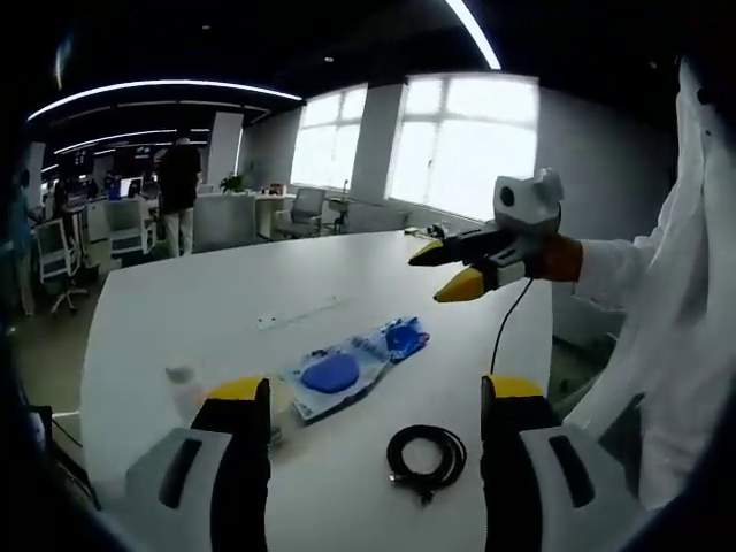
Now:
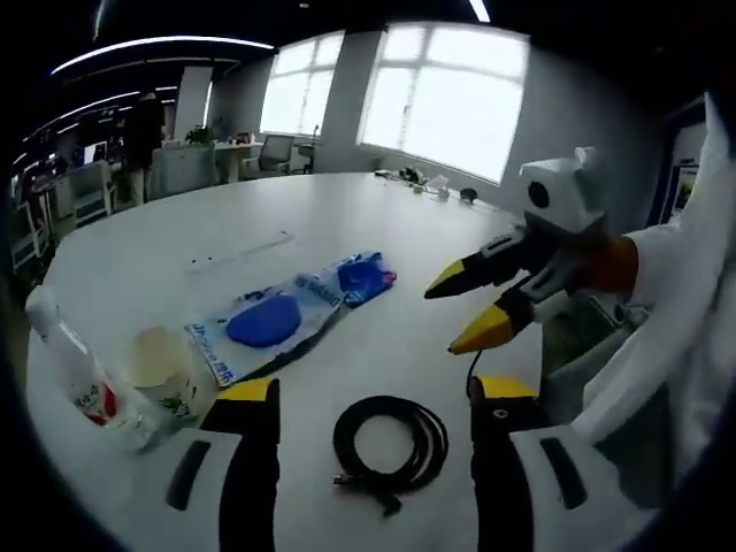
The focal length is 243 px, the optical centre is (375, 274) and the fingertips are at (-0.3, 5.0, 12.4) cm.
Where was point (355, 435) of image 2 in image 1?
[402, 450]
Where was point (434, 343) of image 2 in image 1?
[458, 385]
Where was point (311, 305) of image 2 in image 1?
[366, 361]
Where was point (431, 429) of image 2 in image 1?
[455, 447]
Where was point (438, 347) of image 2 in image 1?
[462, 390]
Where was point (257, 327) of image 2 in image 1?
[325, 377]
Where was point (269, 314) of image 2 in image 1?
[334, 368]
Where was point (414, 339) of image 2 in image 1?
[444, 385]
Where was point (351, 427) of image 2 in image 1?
[399, 445]
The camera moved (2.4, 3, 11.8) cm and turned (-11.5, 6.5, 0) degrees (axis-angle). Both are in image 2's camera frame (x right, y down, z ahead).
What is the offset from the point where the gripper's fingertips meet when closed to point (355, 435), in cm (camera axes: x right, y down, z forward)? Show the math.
Match in image 1: (402, 450)
Lens distortion: too large to triangulate
Depth by eye ~ 19.8 cm
Right of the camera ~ -2.0 cm
Down from the camera ~ 15.8 cm
Offset = (right, down, depth) - fingertips = (-2.0, 15.8, 19.8) - (-0.3, 5.0, 12.4) = (-1.7, 10.8, 7.4) cm
Between the fingers? no
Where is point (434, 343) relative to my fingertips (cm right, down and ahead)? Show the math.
Match in image 1: (458, 385)
Lens distortion: too large to triangulate
Depth by eye ~ 33.7 cm
Right of the camera ~ 8.5 cm
Down from the camera ~ 10.1 cm
Offset = (right, down, depth) - fingertips = (8.5, 10.1, 33.7) - (-0.3, 5.0, 12.4) = (8.8, 5.1, 21.3) cm
Between the fingers? no
